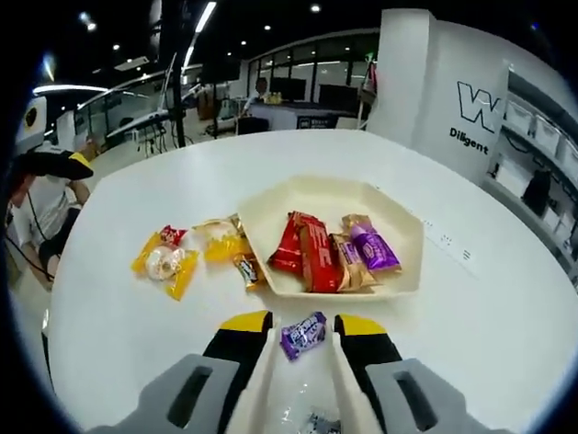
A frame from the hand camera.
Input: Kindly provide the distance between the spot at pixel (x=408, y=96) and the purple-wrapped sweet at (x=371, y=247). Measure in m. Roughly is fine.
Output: Just about 2.43 metres.
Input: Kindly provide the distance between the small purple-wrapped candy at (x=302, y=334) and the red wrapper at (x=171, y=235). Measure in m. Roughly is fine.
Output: Just about 0.18 metres.
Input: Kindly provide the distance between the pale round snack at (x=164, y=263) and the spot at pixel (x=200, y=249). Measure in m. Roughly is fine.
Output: Just about 0.05 metres.
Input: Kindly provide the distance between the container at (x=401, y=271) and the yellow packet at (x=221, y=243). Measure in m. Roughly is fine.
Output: Just about 0.18 metres.
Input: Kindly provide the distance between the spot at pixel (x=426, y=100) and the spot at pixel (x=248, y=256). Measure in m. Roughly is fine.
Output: Just about 2.57 metres.
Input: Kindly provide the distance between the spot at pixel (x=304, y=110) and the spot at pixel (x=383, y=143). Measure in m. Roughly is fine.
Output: Just about 1.51 metres.
